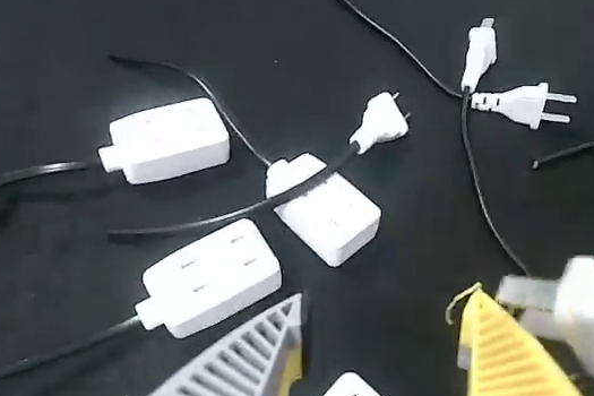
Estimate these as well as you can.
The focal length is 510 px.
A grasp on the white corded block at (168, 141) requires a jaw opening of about 3.3 centimeters.
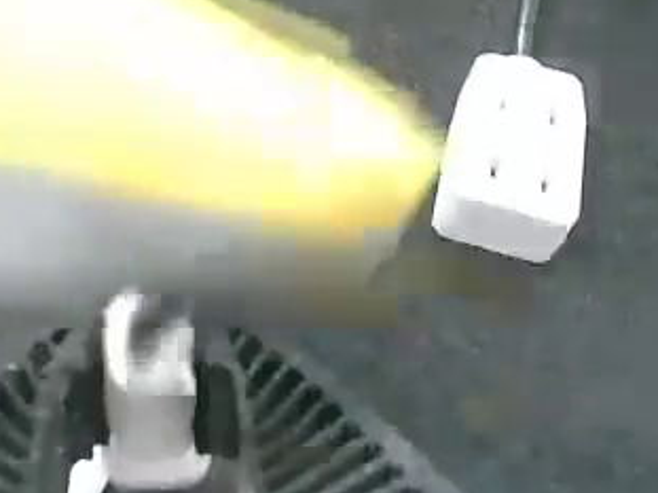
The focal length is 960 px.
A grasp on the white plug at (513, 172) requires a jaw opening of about 3.2 centimeters.
